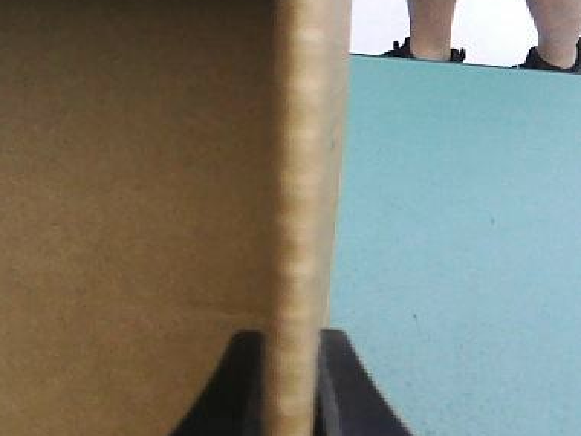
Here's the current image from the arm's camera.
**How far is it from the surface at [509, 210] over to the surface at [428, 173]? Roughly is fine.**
6 cm

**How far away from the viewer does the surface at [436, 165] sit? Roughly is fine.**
53 cm

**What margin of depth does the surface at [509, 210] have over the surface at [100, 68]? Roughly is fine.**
33 cm

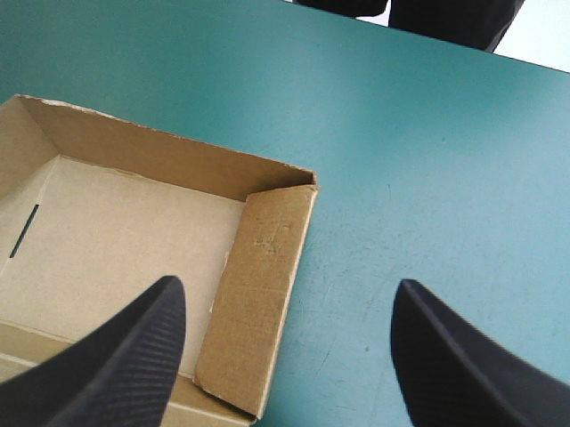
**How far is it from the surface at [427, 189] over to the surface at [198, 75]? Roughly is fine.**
29 cm

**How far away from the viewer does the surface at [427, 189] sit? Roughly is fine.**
47 cm

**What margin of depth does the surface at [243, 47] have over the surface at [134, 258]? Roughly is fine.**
11 cm

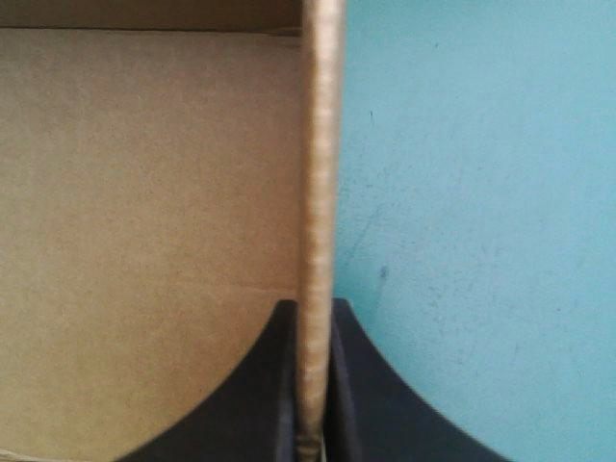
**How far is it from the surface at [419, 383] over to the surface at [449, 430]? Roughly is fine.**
32 cm

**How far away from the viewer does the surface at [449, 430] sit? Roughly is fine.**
7 cm

